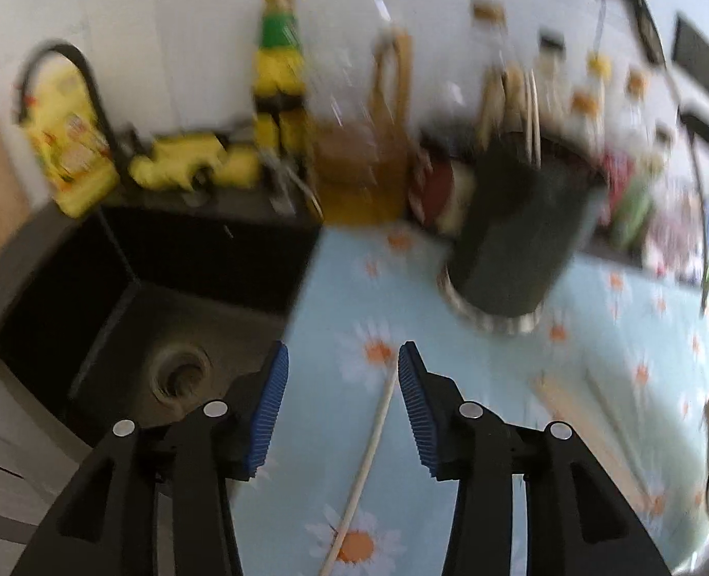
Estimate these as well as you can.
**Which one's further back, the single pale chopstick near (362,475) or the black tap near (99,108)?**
The black tap

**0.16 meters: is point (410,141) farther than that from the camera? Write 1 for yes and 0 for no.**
1

